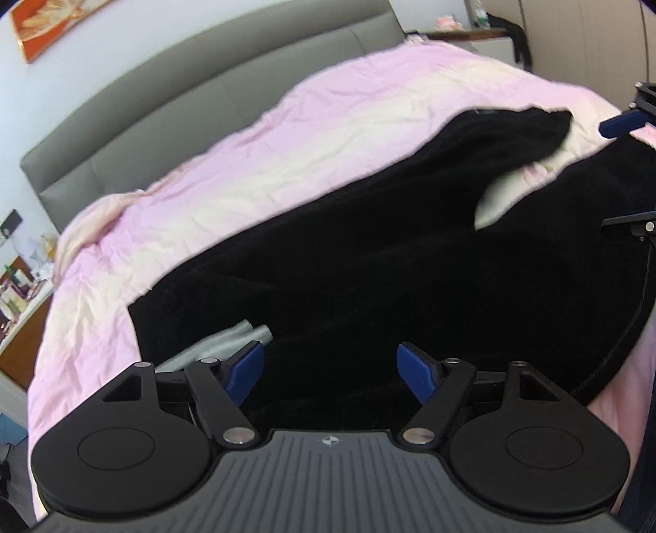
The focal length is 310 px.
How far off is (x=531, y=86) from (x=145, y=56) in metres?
1.440

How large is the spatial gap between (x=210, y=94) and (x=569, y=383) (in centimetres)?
129.5

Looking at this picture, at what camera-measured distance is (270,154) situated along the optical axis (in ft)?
2.306

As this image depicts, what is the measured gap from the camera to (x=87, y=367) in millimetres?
361

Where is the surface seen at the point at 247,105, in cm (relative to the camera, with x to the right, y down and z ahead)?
(-30.9, -65.0, 102.3)

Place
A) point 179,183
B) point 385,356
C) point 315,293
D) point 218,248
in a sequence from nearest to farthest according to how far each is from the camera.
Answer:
point 385,356 → point 315,293 → point 218,248 → point 179,183

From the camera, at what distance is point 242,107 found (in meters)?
1.019

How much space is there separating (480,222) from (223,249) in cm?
36.2

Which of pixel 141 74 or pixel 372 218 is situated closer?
pixel 372 218

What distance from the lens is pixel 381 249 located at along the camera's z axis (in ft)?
1.169

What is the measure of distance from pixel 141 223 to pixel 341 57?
104.0 centimetres

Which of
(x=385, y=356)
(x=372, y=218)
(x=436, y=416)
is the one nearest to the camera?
(x=436, y=416)

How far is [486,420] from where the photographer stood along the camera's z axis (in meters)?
0.060

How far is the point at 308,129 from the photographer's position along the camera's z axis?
754 millimetres

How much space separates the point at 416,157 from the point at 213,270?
37.0cm

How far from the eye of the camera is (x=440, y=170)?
43.0 centimetres

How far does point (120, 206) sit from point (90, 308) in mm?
400

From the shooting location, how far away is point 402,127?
596 mm

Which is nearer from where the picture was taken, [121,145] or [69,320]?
[69,320]

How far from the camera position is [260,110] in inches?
40.88

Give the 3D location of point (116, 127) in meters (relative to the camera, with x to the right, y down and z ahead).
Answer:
(-0.841, -0.580, 0.890)

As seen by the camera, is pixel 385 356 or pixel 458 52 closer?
pixel 385 356

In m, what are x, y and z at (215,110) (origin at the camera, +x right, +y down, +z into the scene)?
(-0.434, -0.629, 0.995)
